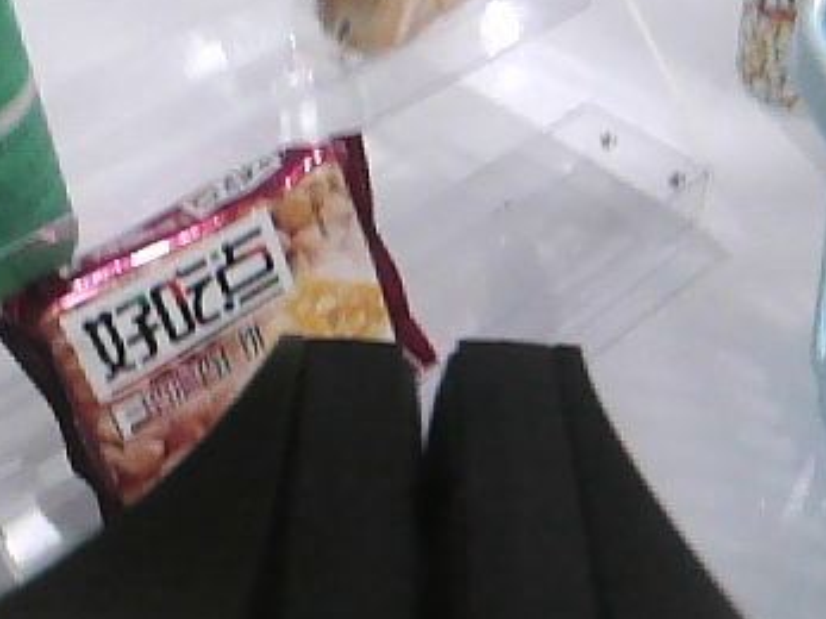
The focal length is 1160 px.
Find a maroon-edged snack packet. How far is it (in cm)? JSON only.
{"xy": [139, 341], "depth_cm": 38.6}
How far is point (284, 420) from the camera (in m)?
0.097
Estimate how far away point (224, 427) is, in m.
0.095
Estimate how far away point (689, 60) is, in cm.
68.4
